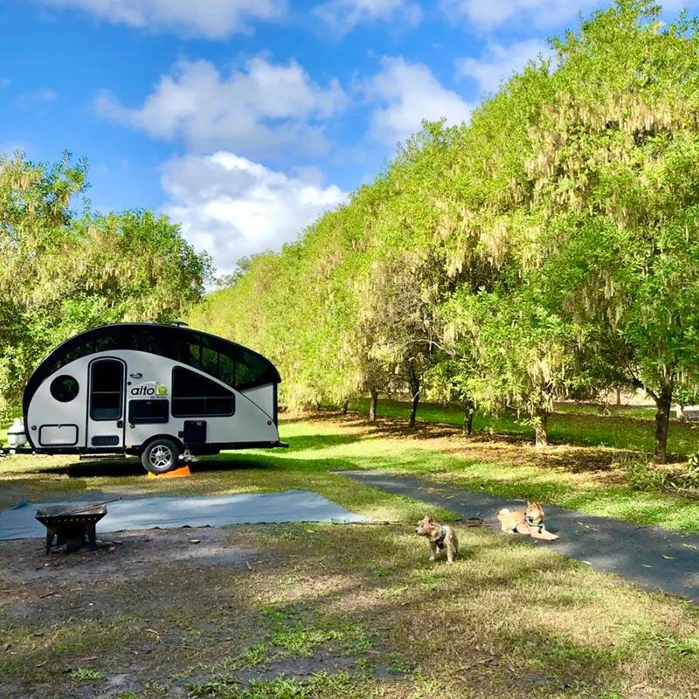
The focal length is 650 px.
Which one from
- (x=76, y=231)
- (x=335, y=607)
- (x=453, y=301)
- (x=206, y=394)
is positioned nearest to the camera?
(x=335, y=607)

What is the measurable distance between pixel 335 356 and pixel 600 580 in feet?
55.6

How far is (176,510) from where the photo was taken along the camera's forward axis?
977 centimetres

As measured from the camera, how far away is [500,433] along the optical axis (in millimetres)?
25266

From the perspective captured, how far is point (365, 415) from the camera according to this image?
3512 centimetres

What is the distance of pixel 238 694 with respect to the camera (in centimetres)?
397

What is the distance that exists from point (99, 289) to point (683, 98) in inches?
734

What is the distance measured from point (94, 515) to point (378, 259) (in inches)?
616

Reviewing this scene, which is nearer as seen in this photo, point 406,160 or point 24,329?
point 24,329

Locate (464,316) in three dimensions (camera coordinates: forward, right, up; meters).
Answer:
(17.56, 3.11, 0.89)

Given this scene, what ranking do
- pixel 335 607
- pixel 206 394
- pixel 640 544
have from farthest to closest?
pixel 206 394 > pixel 640 544 > pixel 335 607

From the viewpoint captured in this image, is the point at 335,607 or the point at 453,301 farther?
the point at 453,301

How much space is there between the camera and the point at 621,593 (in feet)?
19.2

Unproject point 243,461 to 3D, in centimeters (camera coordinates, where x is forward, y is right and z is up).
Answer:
(1705, -279, -295)

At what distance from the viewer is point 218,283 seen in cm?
3262

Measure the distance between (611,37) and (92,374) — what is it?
14.6 m

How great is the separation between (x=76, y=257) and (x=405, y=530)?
1802 centimetres

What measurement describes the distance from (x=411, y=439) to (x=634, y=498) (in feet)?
39.9

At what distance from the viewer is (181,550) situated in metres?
7.34

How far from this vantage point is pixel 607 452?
18000mm

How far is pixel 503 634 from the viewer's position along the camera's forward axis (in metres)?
4.84

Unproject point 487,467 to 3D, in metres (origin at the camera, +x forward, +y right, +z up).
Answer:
(15.69, 3.32, -2.84)
